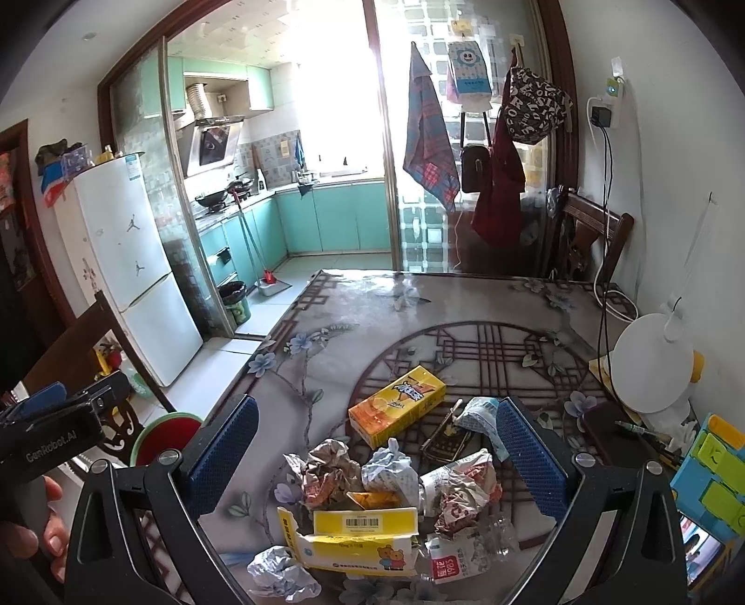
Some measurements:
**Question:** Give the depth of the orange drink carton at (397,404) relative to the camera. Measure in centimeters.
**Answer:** 36.9cm

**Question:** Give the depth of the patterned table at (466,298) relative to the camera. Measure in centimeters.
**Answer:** 63.2cm

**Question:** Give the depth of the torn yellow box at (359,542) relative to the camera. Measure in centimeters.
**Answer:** 19.9cm

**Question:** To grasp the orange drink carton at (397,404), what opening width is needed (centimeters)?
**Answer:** 6.5cm

